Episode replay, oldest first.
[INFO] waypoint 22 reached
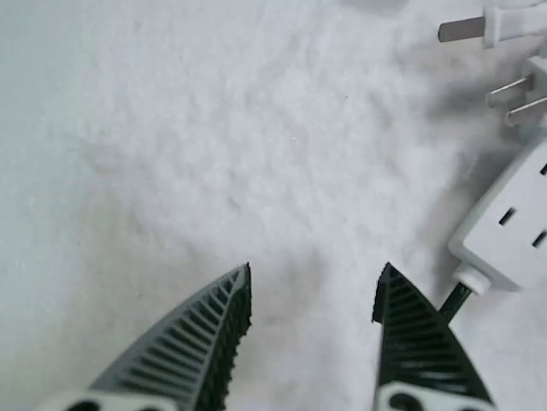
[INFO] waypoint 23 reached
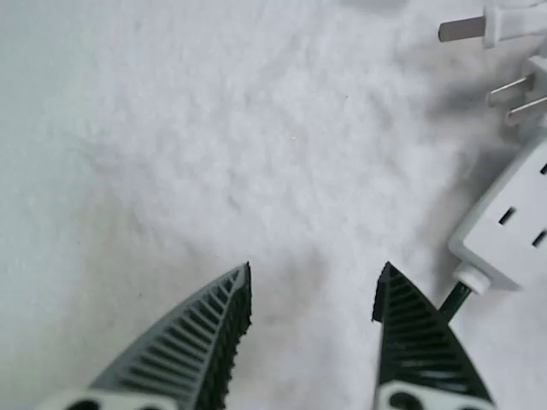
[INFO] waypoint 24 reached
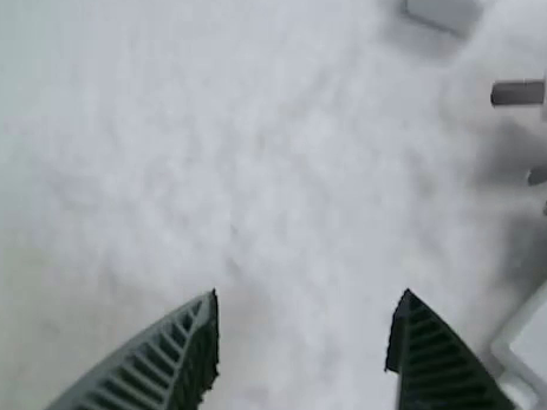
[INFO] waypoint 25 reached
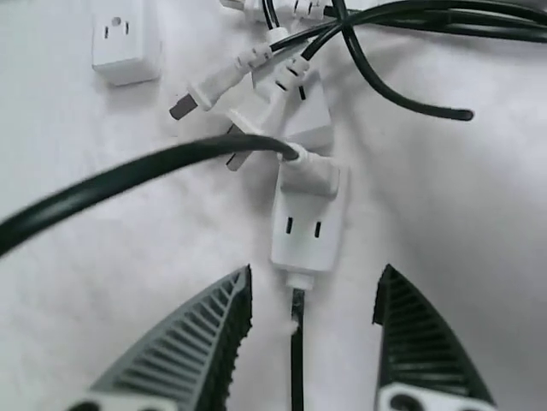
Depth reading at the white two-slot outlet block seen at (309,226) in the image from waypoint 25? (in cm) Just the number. 15.2
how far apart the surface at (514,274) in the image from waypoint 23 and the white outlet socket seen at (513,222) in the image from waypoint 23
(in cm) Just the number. 1.6
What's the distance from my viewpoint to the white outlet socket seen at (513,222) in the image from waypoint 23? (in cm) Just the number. 12.2
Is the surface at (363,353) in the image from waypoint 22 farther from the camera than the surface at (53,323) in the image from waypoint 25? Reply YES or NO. NO
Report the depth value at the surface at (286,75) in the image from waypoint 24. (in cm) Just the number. 19.6
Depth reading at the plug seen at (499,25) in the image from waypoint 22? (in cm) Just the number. 12.1
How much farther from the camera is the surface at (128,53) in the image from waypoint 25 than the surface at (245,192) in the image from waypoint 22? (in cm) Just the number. 2.5
